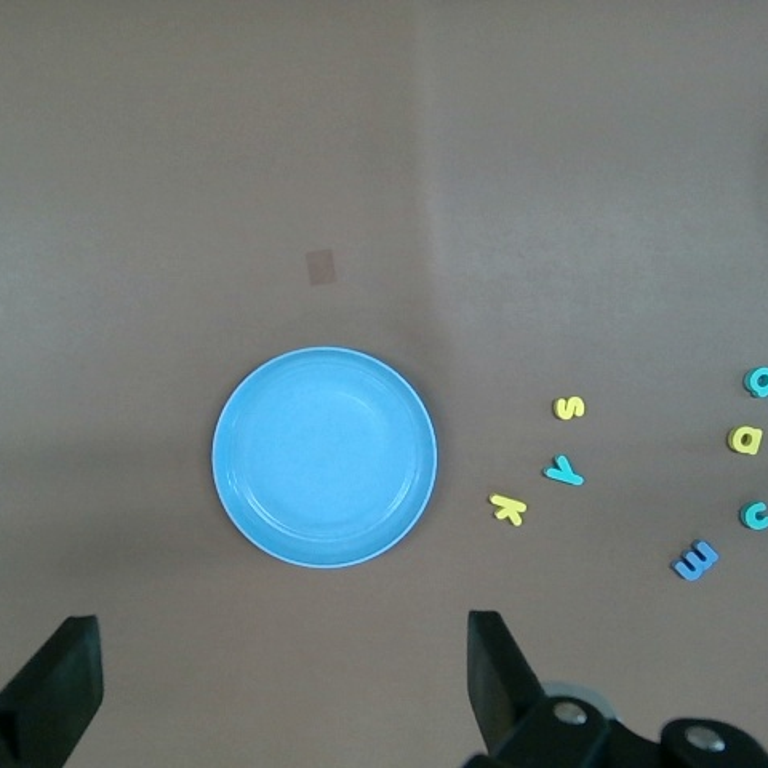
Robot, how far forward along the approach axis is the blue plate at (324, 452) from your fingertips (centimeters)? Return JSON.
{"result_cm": 39.7}

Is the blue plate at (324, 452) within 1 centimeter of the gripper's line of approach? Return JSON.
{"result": false}

